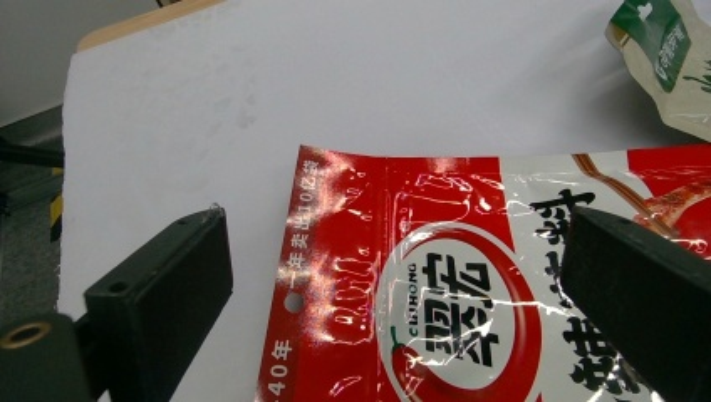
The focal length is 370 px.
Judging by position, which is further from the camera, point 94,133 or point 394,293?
point 94,133

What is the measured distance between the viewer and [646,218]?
0.147 meters

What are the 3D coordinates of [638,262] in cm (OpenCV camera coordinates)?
(5.6, 1.2, 7.1)

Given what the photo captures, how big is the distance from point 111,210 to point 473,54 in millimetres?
252

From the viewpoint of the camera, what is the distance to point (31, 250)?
1053 mm

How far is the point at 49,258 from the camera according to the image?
102.6 centimetres

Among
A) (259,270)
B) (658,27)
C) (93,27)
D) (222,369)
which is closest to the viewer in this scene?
(222,369)

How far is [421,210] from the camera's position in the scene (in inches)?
6.86

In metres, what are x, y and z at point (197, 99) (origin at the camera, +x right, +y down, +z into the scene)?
(-0.115, -0.074, 0.263)

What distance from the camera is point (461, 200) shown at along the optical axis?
0.575 ft

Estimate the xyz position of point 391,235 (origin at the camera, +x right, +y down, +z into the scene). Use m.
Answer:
(0.016, 0.016, 0.168)

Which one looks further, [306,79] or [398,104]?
[306,79]

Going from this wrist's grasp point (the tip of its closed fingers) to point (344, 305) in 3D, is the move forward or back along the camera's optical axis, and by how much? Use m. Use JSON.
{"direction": "forward", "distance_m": 0.037}

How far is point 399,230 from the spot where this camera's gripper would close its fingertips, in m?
0.057

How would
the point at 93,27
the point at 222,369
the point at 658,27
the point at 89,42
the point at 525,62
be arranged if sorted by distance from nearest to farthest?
the point at 222,369 → the point at 658,27 → the point at 525,62 → the point at 89,42 → the point at 93,27

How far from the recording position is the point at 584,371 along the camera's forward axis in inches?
5.08

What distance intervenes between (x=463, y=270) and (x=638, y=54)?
5.37 inches

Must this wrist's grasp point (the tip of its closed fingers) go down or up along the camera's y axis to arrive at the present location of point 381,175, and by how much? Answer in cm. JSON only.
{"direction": "up", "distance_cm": 2.1}

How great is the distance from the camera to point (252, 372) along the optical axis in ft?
0.490

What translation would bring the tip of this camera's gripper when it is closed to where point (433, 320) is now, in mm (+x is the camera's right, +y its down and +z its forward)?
(21, 40, 31)

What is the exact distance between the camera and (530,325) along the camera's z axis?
139mm

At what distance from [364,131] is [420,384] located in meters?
0.142

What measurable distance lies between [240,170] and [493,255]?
0.148m

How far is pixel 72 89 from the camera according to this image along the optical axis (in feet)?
0.956

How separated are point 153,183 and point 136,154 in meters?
0.033

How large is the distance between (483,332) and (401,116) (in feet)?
0.445
